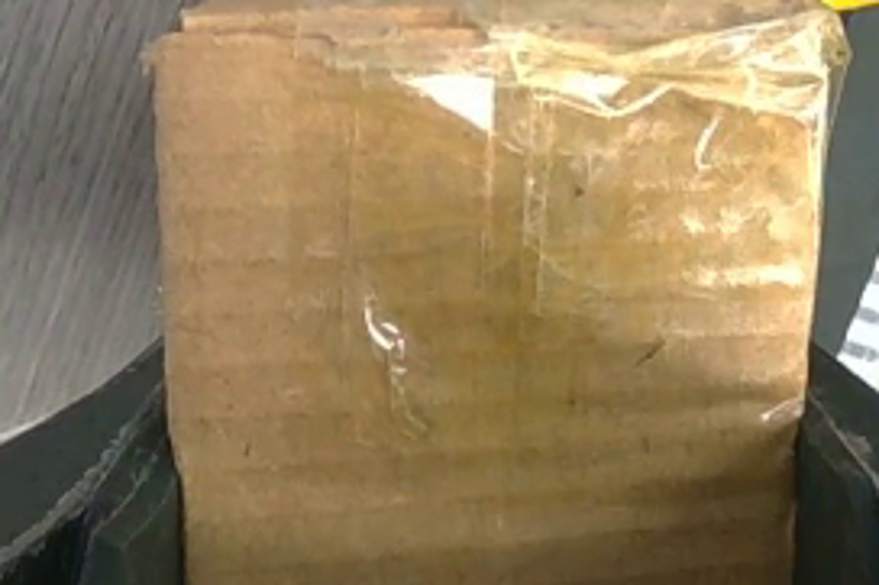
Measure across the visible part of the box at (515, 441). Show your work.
Actual span ≈ 4.7 cm
Opposite edges: (176, 441), (790, 441)
Apparent span = 790 - 176 = 614 px
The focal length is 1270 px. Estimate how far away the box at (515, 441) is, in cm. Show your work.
Distance = focal length × actual span / apparent span = 1270 × 4.7 / 614 = 9.7 cm
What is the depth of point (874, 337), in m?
0.364
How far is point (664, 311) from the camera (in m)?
0.096
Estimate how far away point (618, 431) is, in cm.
9.6
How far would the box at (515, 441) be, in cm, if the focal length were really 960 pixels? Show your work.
Distance = focal length × actual span / apparent span = 960 × 4.7 / 614 = 7.3 cm
